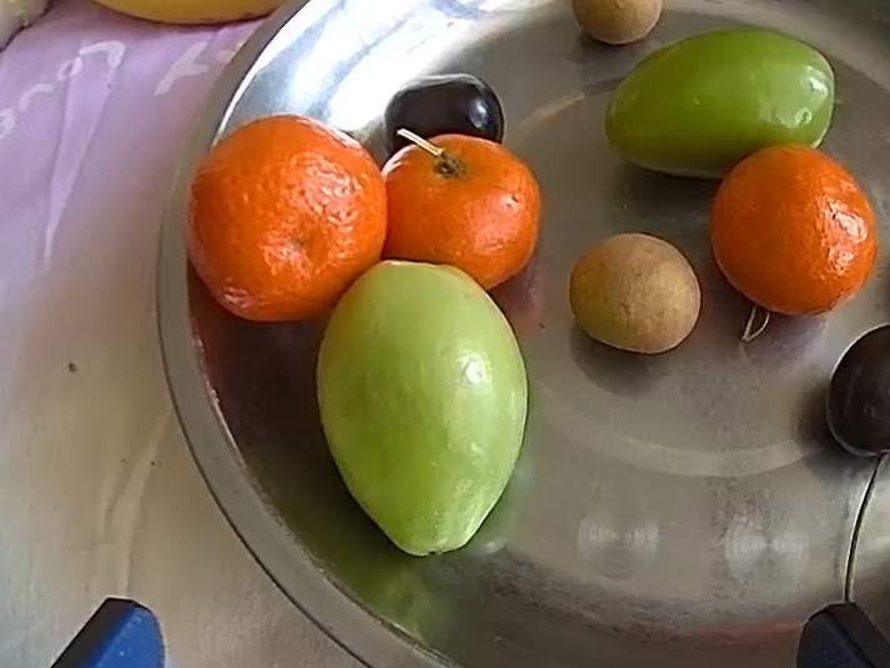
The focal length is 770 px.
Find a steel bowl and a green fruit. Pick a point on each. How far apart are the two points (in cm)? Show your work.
Steel bowl: at (622, 613), depth ≈ 14.3 cm
Green fruit: at (421, 376), depth ≈ 13.3 cm
Gap in the image plane ≈ 6.0 cm
Depth gap = 14.3 - 13.3 = 1.0 cm
Distance = sqrt(gap in the image plane^2 + depth gap^2) = sqrt(6.0^2 + 1.0^2) = 6.1 cm
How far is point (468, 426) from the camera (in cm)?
13.3
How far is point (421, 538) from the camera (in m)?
0.135
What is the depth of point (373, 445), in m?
0.134
